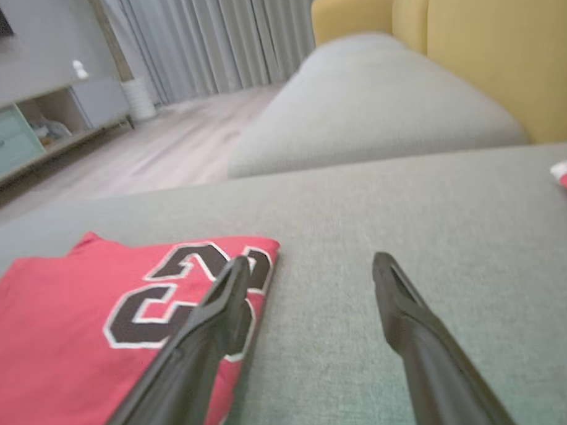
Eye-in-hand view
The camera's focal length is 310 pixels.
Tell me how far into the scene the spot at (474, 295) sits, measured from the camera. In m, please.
Looks like 0.161 m.
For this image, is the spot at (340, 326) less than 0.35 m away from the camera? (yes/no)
yes
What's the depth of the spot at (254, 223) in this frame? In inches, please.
Depth: 11.1 in.
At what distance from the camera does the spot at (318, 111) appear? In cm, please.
Somewhere near 65.7 cm.
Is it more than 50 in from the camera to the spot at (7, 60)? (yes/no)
yes
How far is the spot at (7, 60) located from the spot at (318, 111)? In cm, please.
Close to 280.1 cm.
